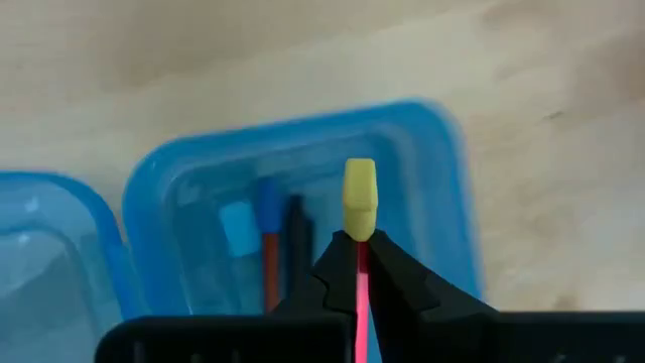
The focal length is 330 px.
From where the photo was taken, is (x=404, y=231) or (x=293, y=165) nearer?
(x=293, y=165)

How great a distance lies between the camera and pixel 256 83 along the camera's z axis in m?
0.141

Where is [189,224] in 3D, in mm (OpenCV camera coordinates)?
(-56, 17, 136)

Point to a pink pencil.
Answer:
(360, 292)

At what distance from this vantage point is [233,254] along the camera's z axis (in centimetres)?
14.2

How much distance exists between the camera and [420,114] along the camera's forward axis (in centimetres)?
16.4

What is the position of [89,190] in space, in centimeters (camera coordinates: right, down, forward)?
(-9.2, 0.2, 12.6)

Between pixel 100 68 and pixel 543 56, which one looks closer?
pixel 100 68

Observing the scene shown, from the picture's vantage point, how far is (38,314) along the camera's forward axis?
0.124m

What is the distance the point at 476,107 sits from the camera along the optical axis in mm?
175

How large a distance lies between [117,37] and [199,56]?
0.097 ft

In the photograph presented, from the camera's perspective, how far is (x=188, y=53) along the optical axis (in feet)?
0.432

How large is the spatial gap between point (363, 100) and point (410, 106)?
0.026 meters

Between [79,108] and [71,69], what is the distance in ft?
0.048

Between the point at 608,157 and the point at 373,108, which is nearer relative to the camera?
the point at 373,108

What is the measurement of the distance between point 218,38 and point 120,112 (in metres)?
0.049

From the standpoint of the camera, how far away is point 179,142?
133mm

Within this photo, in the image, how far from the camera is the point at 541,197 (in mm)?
196
